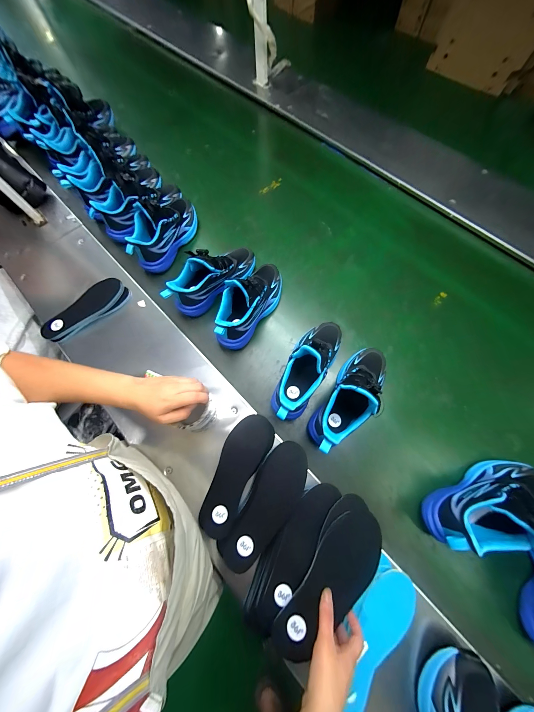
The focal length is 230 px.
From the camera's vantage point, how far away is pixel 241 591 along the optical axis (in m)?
0.421

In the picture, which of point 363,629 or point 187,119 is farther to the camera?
point 187,119

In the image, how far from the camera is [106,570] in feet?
0.602

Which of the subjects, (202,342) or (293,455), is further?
(202,342)

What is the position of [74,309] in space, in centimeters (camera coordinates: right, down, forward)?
(-47.8, -11.6, 58.1)

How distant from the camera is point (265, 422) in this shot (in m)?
0.472

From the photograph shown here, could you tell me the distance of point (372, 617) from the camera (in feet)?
1.277

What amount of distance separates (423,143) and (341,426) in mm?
971

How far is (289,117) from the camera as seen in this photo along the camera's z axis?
84.8cm

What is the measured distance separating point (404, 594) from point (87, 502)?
50.5 cm

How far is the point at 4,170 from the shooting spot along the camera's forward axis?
25.84 inches

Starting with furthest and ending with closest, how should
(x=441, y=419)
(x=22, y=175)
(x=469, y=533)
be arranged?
(x=22, y=175), (x=441, y=419), (x=469, y=533)

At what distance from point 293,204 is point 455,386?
664mm

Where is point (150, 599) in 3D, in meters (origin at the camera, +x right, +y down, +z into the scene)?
(-0.094, 0.196, 0.188)

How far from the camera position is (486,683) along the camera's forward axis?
0.330m

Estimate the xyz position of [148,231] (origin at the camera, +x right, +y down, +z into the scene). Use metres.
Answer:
(-0.316, -0.332, 0.625)

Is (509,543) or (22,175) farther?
(22,175)

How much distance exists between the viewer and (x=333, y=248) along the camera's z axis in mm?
675

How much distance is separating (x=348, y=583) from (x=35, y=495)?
0.435 metres

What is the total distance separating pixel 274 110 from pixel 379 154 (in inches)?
16.46

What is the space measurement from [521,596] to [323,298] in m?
0.687

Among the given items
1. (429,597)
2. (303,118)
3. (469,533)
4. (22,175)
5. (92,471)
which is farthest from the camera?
(303,118)

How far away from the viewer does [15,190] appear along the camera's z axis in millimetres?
662
